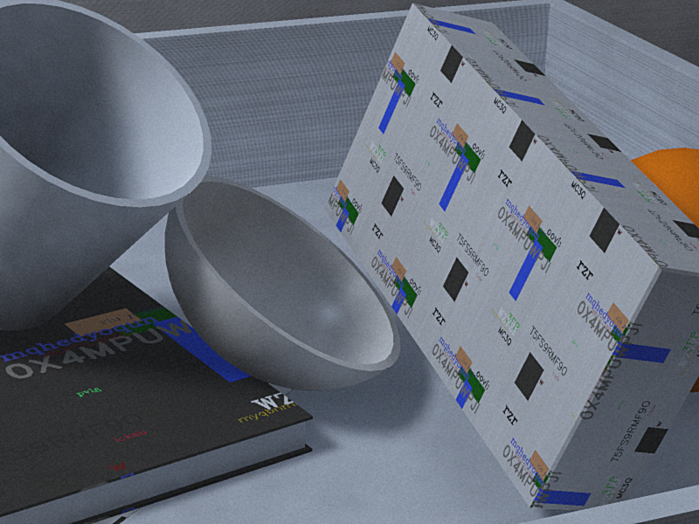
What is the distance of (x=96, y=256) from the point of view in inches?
20.19

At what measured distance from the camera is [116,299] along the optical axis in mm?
590

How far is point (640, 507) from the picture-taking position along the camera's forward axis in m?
0.36

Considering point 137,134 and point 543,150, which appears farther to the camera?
point 137,134

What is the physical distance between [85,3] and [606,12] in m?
0.36

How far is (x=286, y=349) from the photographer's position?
1.667 ft

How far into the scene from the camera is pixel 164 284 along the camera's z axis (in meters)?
0.63

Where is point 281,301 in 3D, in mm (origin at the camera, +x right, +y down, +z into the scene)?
(-24, 14, 582)

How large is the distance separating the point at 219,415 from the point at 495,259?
9.8 centimetres

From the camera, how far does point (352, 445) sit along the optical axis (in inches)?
20.65

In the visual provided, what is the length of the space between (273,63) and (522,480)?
28.9 cm

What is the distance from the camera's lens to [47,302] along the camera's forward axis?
0.53 m

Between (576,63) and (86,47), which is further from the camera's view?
(576,63)

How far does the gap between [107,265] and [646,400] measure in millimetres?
178

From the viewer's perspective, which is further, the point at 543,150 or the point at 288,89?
the point at 288,89

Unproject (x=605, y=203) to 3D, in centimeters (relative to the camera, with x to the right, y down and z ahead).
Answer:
(7.2, -1.7, 46.7)

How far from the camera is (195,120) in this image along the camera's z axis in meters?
0.54
